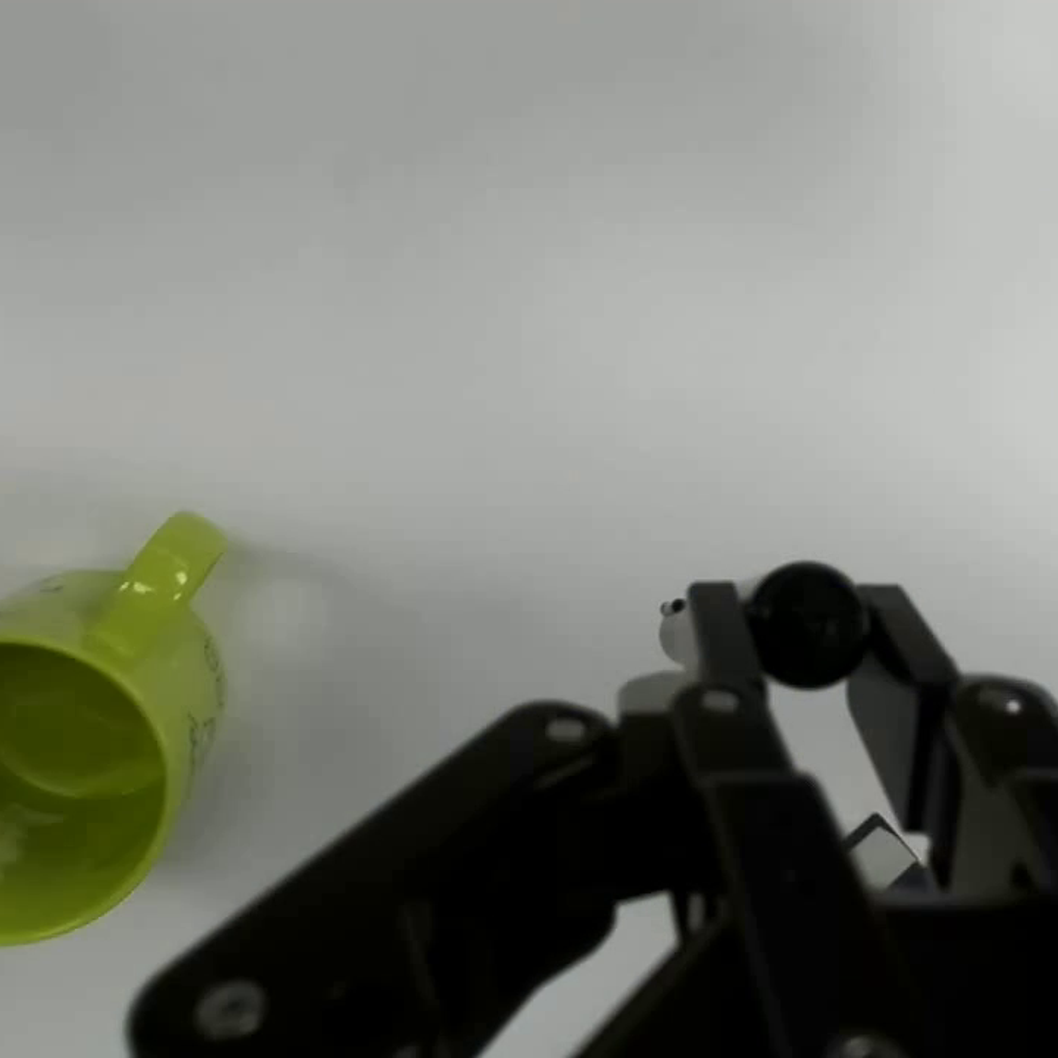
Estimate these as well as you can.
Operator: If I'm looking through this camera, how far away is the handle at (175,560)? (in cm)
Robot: 31
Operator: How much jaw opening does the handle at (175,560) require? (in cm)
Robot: 2
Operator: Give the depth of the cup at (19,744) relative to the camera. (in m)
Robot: 0.36
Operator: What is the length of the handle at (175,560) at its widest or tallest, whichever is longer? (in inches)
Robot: 2
